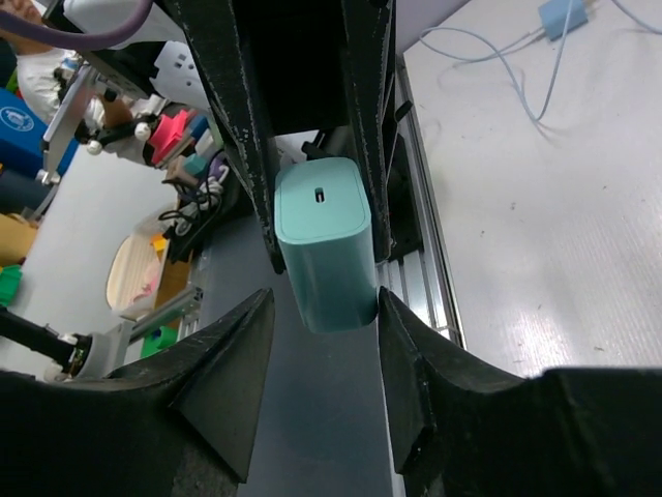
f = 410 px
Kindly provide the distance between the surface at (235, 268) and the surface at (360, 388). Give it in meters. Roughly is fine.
Roughly 0.40 meters in a straight line.
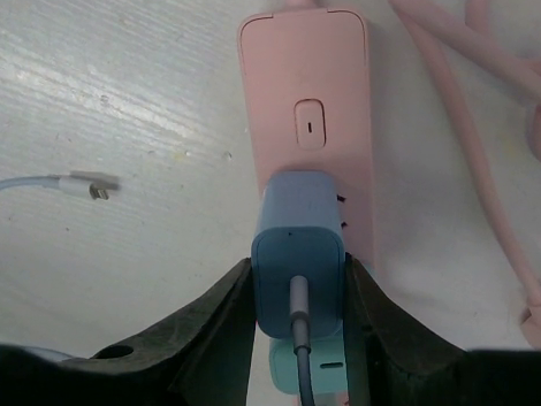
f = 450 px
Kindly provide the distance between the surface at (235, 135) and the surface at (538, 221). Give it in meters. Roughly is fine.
Roughly 0.15 meters in a straight line.
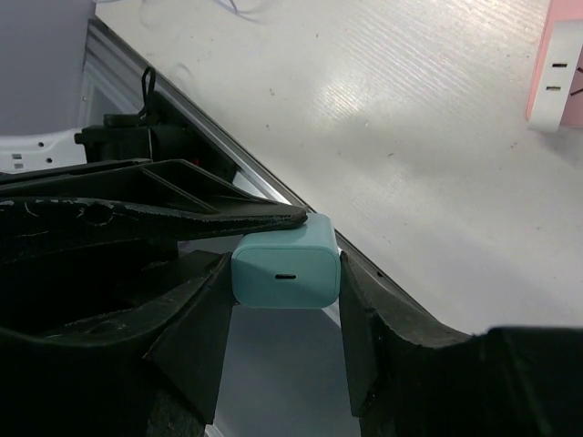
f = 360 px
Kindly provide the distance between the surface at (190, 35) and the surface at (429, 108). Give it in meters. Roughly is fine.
Roughly 0.34 meters in a straight line.
